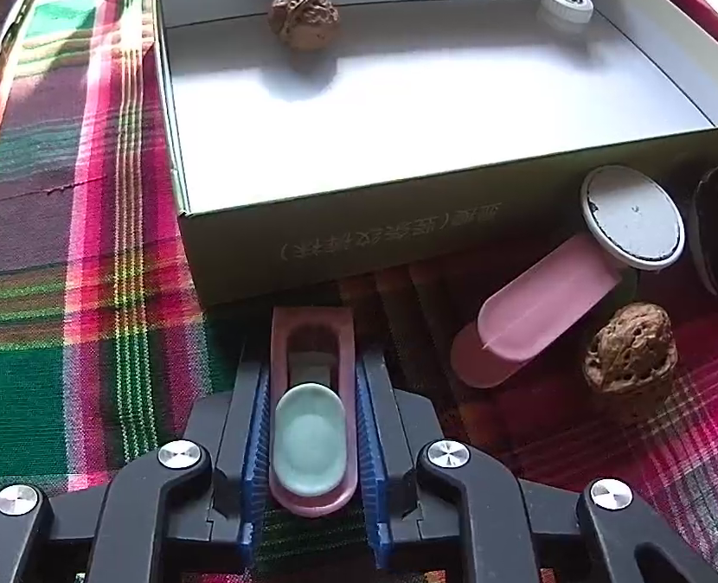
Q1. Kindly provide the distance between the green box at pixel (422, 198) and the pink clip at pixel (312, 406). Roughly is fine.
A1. Approximately 54 mm

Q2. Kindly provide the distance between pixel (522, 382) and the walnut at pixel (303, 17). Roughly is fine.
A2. Approximately 148 mm

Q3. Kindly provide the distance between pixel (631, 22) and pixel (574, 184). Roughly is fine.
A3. Approximately 166 mm

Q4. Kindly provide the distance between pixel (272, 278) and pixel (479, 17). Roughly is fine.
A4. Approximately 177 mm

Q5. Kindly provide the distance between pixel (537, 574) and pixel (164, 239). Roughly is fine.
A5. Approximately 127 mm

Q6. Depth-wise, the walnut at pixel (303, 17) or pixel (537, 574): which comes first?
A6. Pixel (537, 574)

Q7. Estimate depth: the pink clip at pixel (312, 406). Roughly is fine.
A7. Approximately 105 mm

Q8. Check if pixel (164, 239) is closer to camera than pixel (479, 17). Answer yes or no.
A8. Yes

